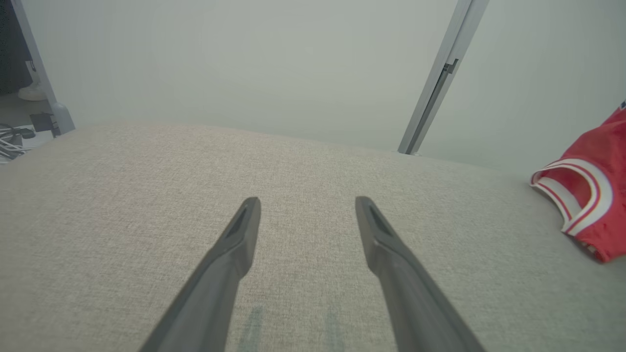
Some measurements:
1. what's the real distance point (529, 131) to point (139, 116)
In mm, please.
around 1094 mm
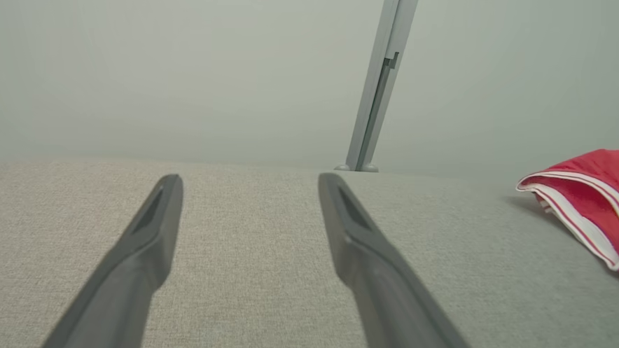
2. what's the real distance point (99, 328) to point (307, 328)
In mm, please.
around 215 mm
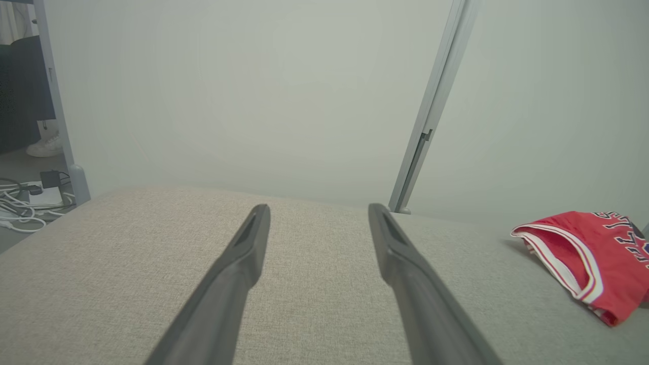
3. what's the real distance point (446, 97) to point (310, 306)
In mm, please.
around 651 mm
